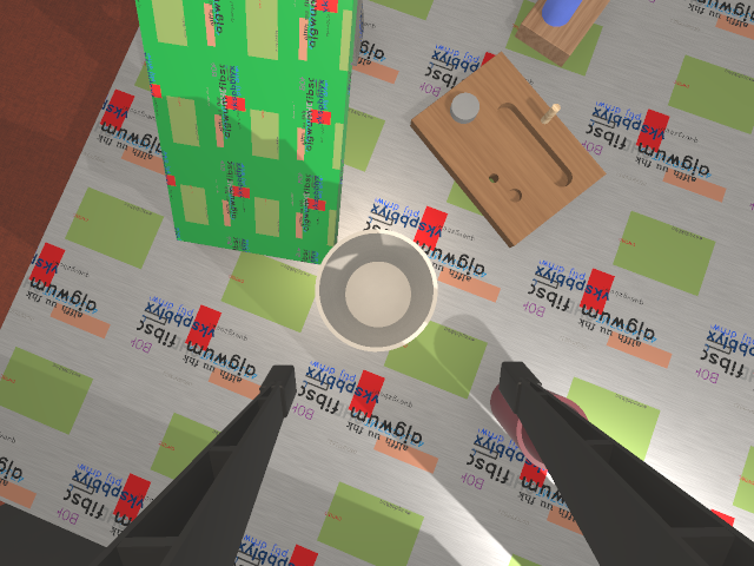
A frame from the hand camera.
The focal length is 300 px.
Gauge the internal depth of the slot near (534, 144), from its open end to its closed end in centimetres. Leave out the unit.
0.7
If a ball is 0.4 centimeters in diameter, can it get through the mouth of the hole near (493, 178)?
yep
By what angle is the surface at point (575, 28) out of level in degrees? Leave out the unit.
0
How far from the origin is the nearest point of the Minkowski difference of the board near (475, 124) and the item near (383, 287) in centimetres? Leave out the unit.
9.0
